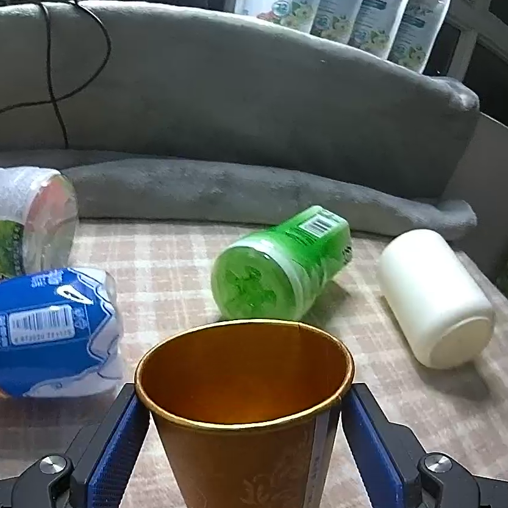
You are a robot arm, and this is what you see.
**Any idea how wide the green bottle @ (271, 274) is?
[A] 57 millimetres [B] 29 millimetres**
A

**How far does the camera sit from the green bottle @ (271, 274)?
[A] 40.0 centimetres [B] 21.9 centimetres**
B

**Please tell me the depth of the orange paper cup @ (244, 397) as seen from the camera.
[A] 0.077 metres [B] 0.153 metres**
B

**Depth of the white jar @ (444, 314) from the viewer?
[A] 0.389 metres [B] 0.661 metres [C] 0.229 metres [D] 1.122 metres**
C

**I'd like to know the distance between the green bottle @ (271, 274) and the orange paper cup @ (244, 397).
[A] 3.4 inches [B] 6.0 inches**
A

